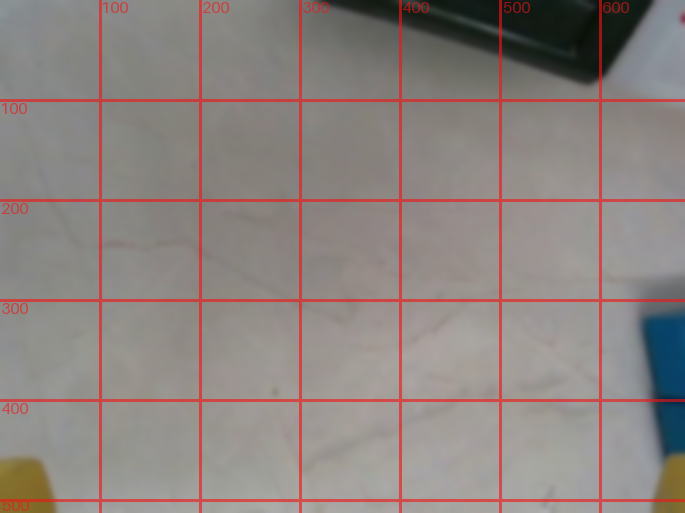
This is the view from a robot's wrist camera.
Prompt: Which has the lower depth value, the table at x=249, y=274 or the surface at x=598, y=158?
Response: table at x=249, y=274

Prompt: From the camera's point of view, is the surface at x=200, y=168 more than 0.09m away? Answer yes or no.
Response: yes

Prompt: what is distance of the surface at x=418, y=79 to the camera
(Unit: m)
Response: 0.230

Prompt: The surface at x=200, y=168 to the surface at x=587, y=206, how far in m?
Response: 0.153

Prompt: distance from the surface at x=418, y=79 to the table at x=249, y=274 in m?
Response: 0.099

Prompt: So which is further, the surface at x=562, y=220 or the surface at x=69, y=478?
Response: surface at x=562, y=220

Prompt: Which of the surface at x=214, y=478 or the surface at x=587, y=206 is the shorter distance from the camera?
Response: surface at x=214, y=478

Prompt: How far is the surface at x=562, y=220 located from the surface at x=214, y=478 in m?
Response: 0.162

